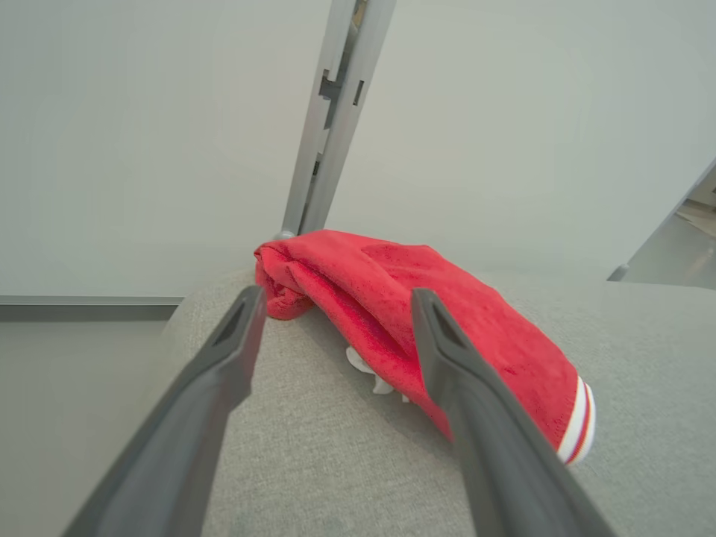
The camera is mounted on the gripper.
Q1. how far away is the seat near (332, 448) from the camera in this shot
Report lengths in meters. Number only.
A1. 0.219

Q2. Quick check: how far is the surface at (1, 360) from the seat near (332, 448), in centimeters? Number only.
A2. 61.9

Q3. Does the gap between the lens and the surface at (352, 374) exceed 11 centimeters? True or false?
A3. True.

